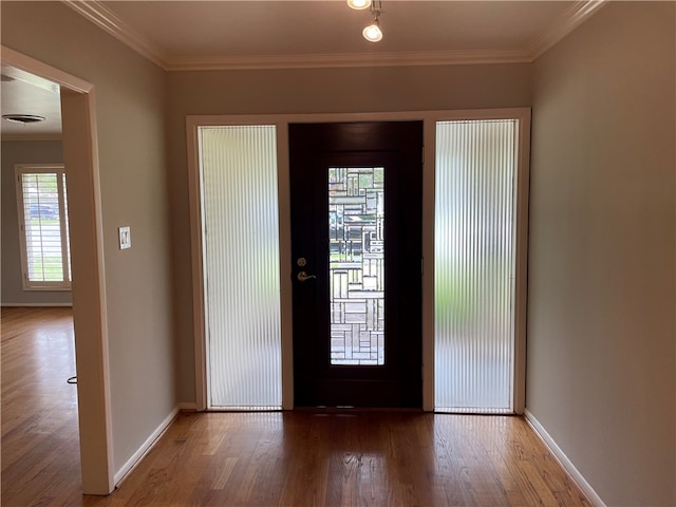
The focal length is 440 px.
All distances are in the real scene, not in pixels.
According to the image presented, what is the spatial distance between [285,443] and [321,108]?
2.13 meters

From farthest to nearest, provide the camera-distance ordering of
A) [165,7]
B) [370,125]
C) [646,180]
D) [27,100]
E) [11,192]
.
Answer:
[11,192]
[27,100]
[370,125]
[165,7]
[646,180]

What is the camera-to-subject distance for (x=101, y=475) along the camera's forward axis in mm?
2182

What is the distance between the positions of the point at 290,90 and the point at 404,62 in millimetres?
751

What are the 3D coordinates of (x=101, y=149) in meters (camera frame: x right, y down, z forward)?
(-1.16, -0.51, 2.15)

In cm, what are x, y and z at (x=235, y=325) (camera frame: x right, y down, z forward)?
(-72, 51, 306)

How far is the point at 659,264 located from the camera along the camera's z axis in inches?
63.0

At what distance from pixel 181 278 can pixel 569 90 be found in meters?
2.63

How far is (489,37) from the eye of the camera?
2.51 m

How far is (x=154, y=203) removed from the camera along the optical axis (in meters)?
2.72

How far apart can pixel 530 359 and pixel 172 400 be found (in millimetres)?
2426

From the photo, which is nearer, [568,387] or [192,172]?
[568,387]

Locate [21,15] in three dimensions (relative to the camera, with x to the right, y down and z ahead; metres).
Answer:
(-1.19, -0.90, 1.64)

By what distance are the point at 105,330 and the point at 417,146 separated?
212 centimetres

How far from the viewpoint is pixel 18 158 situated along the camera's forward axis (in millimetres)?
6031

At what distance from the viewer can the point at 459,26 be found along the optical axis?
7.72 feet

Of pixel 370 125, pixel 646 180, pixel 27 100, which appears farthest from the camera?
pixel 27 100

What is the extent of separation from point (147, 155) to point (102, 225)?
2.21 ft

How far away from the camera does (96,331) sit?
2119mm

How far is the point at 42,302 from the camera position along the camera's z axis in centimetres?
623

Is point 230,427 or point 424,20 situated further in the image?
point 230,427

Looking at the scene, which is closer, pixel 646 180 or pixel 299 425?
pixel 646 180

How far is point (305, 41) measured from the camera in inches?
100
